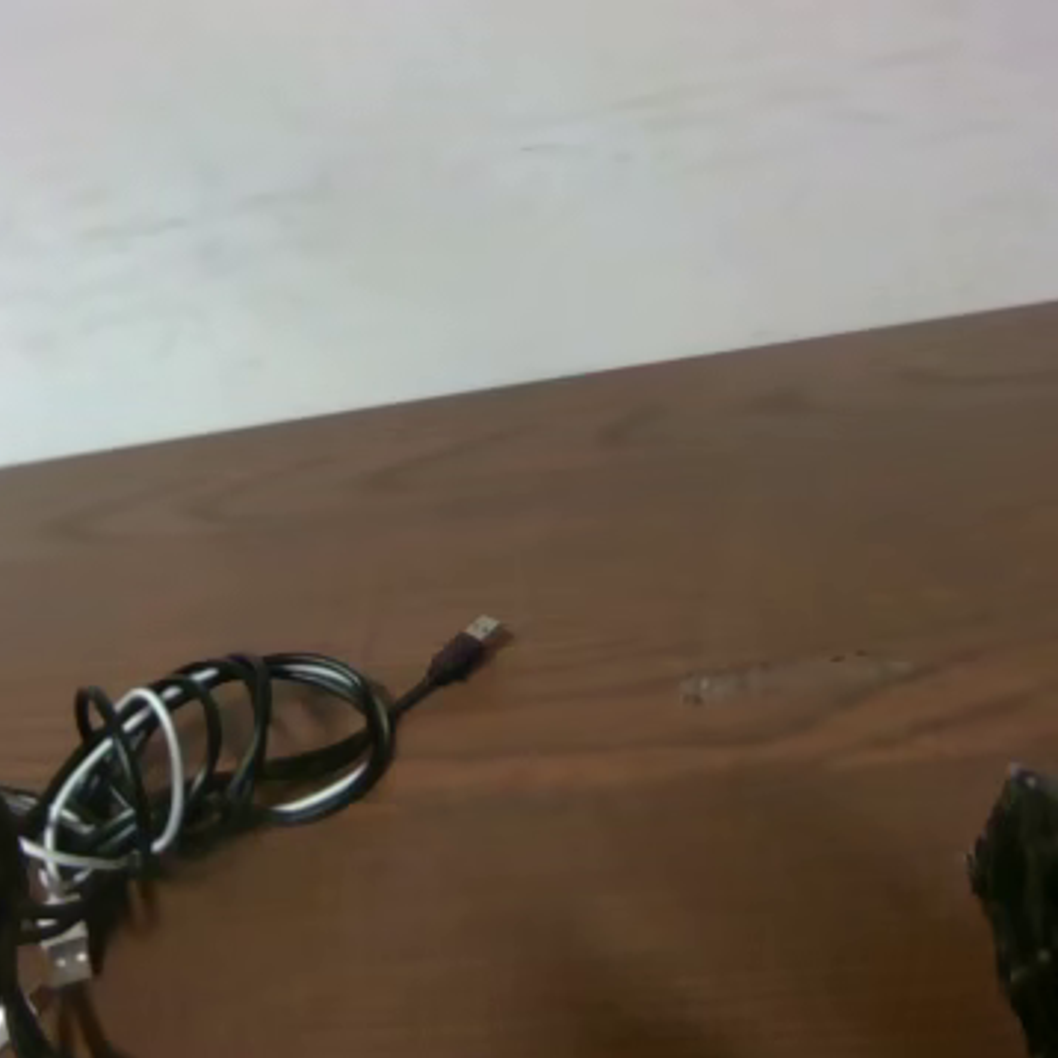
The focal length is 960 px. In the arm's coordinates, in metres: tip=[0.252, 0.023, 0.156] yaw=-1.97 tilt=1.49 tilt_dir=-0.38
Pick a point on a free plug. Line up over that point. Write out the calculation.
Free plug: pixel (477, 639)
Spot straight below the gripper: below the image
Error right in the image ≈ -0.036 m
Error up in the image ≈ 0.256 m
Image right, in the arm's axes = (cos(yaw), sin(yaw)) = (cos(-1.97), sin(-1.97)) = (-0.389, -0.921)
Image up, in the arm's axes = (-sin(yaw), cos(yaw)) = (0.921, -0.389)
Move = error right × image right + error up × image up = -0.036 × (-0.389, -0.921) + 0.256 × (0.921, -0.389) = (0.250, -0.066) m
New position = tip + move = (0.252, 0.023) + (0.250, -0.066) = (0.502, -0.043) m
Distance to move = √(0.250² + (-0.066)²) = 0.259 m
Already lined up (within 0.02 m)? 0.259 ≥ 0.02, so no
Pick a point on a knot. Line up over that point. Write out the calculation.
Knot: pixel (211, 752)
Spot straight below the gripper: below the image
Error right in the image ≈ -0.132 m
Error up in the image ≈ 0.196 m
Image right, in the arm's axes = (cos(yaw), sin(yaw)) = (cos(-1.97), sin(-1.97)) = (-0.389, -0.921)
Image up, in the arm's axes = (-sin(yaw), cos(yaw)) = (0.921, -0.389)
Move = error right × image right + error up × image up = -0.132 × (-0.389, -0.921) + 0.196 × (0.921, -0.389) = (0.232, 0.045) m
New position = tip + move = (0.252, 0.023) + (0.232, 0.045) = (0.484, 0.068) m
Distance to move = √(0.232² + 0.045²) = 0.236 m
Already lined up (within 0.02 m)? 0.236 ≥ 0.02, so no
